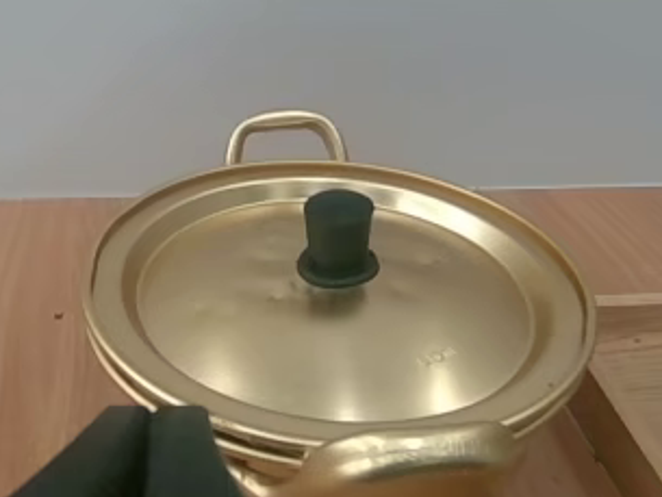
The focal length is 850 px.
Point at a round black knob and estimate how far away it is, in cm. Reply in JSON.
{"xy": [339, 259], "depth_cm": 27.5}
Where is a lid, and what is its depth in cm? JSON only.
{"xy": [320, 302], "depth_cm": 27.0}
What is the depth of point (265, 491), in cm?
22.5
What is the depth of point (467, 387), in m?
0.242
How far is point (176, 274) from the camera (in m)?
0.295
